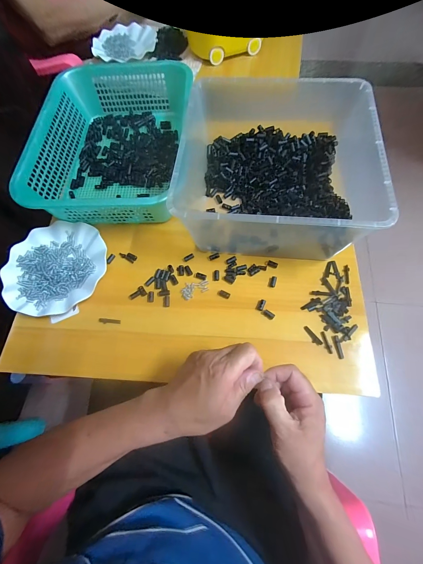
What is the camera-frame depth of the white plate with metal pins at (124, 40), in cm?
73.7
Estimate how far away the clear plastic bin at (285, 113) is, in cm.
44.2
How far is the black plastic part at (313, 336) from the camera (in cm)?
40.1
